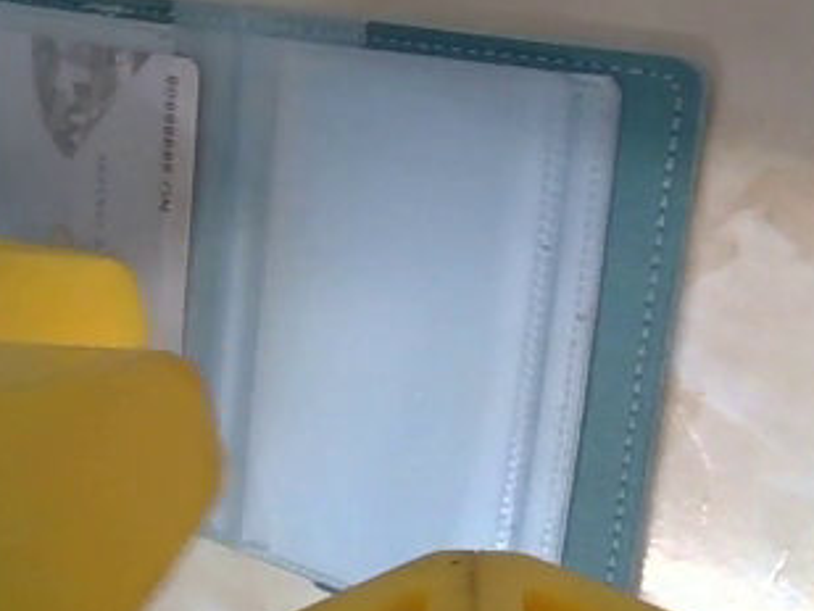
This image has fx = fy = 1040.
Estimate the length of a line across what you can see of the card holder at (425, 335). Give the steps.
Physical span ≈ 10.3 cm
Edge pixels: (266, 557), (331, 19)
Span in pixels = sqrt((331 - 266)^2 + (557 - 19)^2) = 542 px
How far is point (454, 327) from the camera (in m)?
0.175
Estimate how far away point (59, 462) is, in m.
0.082
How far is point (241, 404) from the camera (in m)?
0.192
